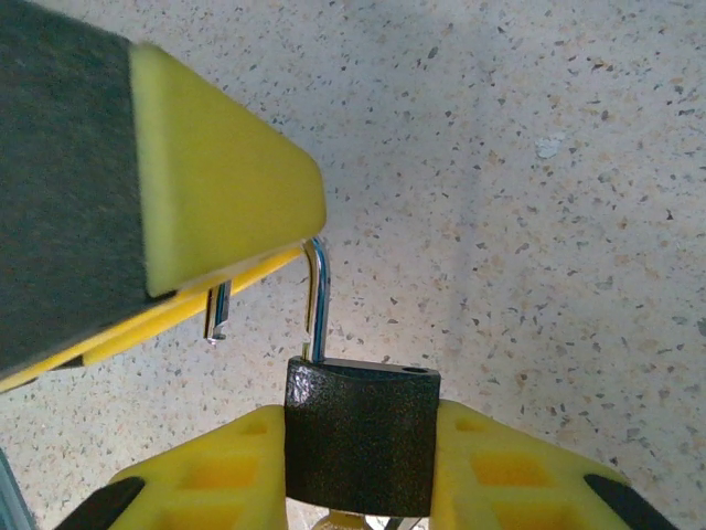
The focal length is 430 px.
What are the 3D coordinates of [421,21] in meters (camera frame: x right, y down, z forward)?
(0.029, -0.105, 0.181)

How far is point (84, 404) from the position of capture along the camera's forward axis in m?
0.22

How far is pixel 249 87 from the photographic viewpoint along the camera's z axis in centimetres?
21.7

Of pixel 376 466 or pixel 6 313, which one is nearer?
pixel 6 313

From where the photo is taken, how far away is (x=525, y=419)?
0.14 m

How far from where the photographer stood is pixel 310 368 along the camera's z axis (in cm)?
8.8

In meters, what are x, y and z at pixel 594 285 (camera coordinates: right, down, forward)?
(0.075, 0.005, 0.135)

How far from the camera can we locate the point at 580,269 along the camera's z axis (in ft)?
0.45

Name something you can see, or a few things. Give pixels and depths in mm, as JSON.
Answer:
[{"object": "black padlock", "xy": [362, 436], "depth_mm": 84}]

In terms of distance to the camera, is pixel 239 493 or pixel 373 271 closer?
pixel 239 493

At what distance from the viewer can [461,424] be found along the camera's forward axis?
8.1 cm

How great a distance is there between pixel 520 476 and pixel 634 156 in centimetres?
11.5

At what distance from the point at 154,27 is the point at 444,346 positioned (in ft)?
0.85

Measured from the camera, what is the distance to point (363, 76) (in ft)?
0.62

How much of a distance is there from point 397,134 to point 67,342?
0.490 feet

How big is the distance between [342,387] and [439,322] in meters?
0.07

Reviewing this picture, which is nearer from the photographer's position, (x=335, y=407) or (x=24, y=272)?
(x=24, y=272)

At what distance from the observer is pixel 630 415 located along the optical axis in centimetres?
12.4
